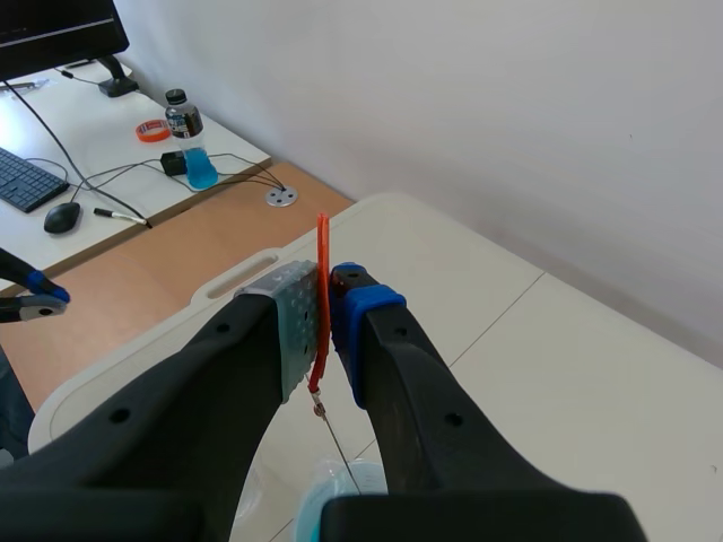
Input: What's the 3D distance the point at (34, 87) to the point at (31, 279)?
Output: 150.2 centimeters
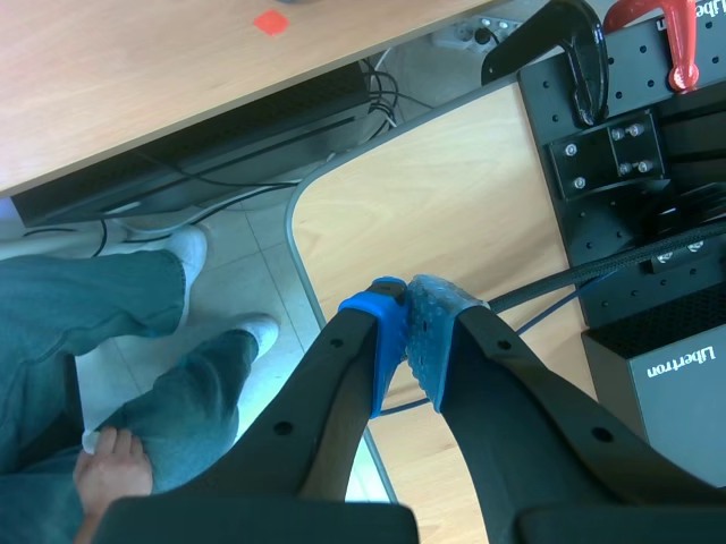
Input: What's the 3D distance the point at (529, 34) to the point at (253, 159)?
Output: 40.0 centimeters
